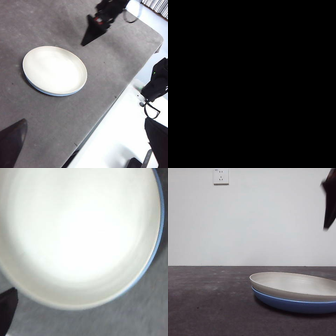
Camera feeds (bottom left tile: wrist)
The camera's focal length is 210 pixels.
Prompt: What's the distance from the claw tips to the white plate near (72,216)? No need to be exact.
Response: 14 cm

